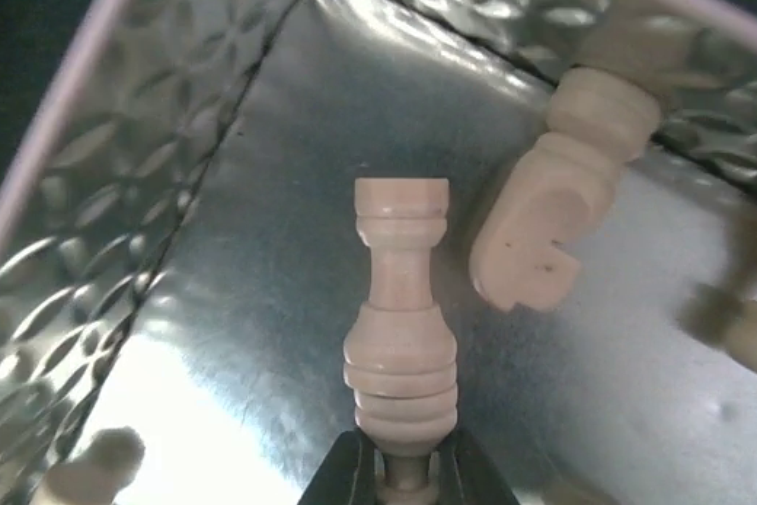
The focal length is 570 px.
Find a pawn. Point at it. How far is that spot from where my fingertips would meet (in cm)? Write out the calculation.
Where the fingertips would meet: pixel (405, 460), depth ~ 9.6 cm
Pawn: pixel (399, 348), depth ~ 9.0 cm
Ahead = object depth - fingertip depth = 9.0 - 9.6 = -0.6 cm
Right of the fingertips ~ -0.1 cm
Down from the fingertips ~ -2.0 cm
Straight-line distance = sqrt(ahead**2 + right**2 + down**2) = sqrt((-0.6)**2 + (-0.1)**2 + (-2.0)**2) = 2.1 cm
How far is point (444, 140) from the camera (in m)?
0.102
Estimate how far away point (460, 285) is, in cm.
10.4
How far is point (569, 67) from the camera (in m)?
0.087
